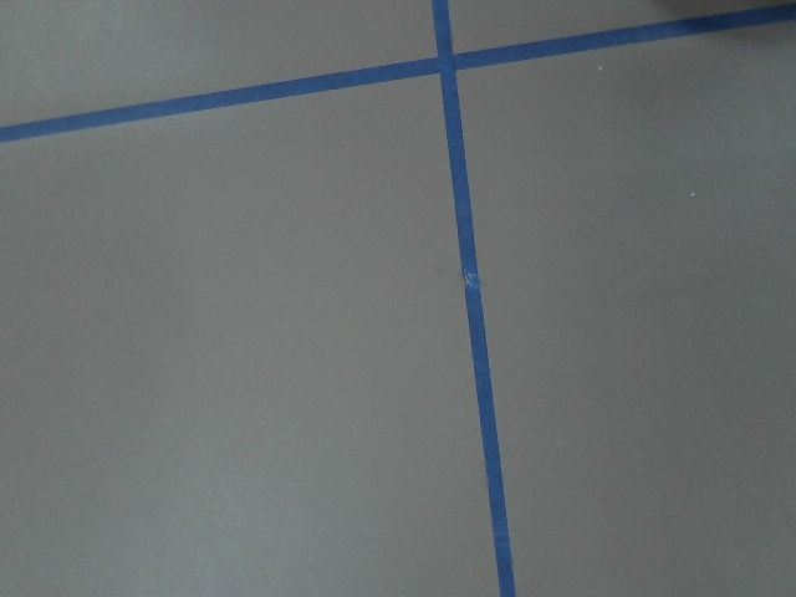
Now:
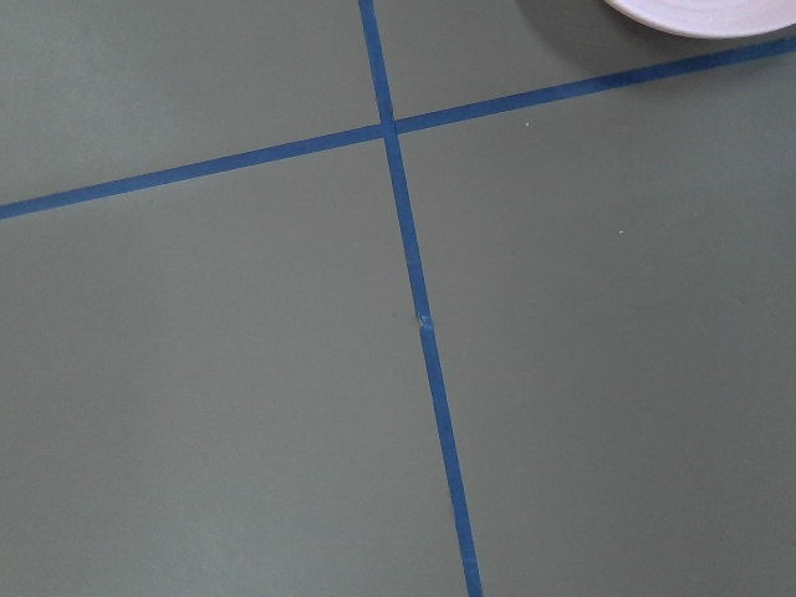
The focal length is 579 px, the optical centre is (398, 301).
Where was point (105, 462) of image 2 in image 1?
[118, 408]
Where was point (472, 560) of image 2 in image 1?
[503, 534]
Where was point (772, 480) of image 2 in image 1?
out of view
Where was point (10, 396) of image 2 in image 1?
[19, 332]
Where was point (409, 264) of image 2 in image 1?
[459, 216]
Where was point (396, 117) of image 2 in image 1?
[455, 51]
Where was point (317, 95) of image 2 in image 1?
[369, 21]
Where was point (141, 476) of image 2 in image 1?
[156, 426]
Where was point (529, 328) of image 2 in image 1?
[584, 294]
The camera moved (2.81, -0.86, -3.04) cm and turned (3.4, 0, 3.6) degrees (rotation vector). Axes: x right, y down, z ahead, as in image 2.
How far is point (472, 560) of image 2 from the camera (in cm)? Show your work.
Same point in image 1: (503, 534)
Lens distortion: small
With the camera's turn undone = (503, 534) rotated by (-3.4, 0, -3.6) degrees = (522, 568)
Disparity in x = 522 - 472 = 50 px
Pixels from centre = 522 - 398 = 124 px
Depth = (focal length × move right - pixels from centre × move ahead) / disparity = (579 × 2.81 - 124 × (-3.04)) / 50 = (1626.99 - (-376.96)) / 50 = 2003.95 / 50 = 40.1 cm
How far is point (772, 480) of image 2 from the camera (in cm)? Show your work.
Same point in image 1: out of view, so can't triangulate
Depth by eye ≈ 38.1 cm
